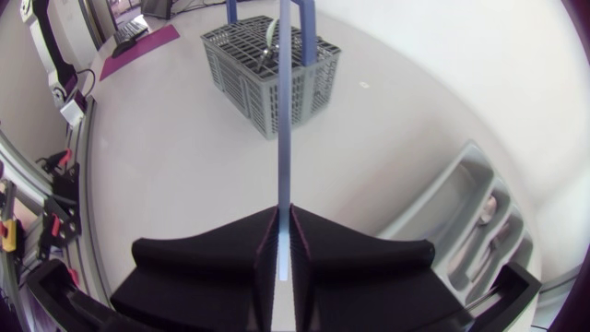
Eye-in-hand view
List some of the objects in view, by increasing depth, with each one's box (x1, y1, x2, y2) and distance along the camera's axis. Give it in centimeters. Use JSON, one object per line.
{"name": "gray cutlery basket", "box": [202, 16, 341, 139], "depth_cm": 28.6}
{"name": "black computer mouse", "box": [112, 39, 136, 58], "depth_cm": 57.5}
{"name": "purple desk mat", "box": [100, 25, 180, 81], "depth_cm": 63.4}
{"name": "black computer keyboard", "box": [114, 21, 148, 45], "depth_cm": 70.2}

